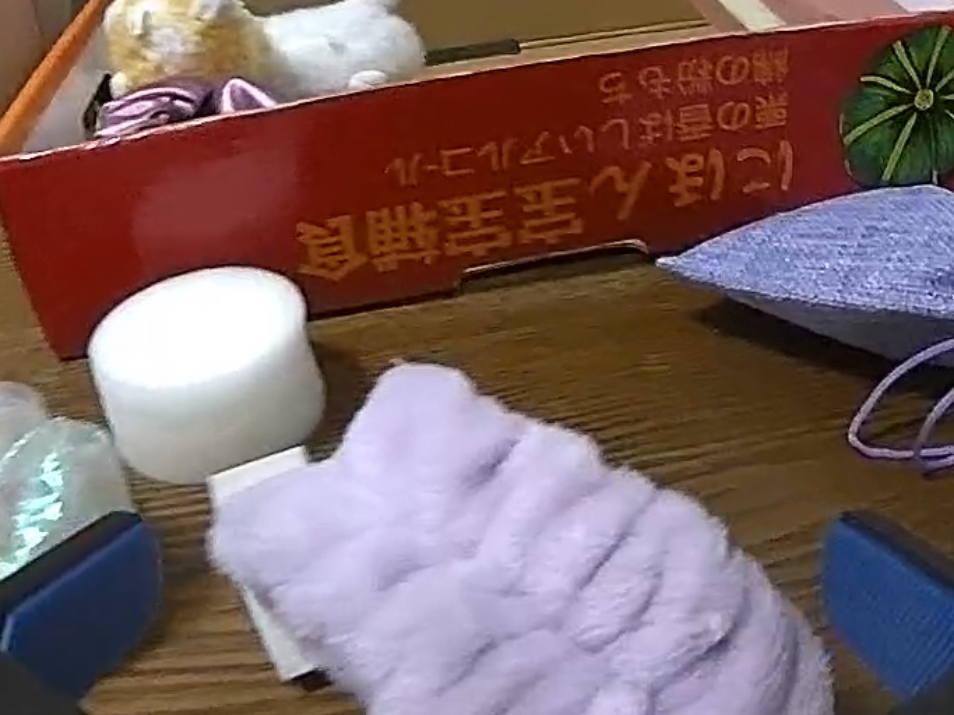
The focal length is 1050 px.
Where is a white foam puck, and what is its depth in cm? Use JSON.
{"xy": [201, 351], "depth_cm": 24.9}
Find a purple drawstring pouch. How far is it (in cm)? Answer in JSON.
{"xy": [921, 281], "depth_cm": 22.9}
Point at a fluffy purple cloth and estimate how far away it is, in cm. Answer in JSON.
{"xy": [523, 623], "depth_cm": 14.1}
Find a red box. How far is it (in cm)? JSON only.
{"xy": [502, 197], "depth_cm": 30.2}
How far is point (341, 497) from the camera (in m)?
0.16
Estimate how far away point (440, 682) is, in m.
0.14
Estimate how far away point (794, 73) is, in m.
0.30
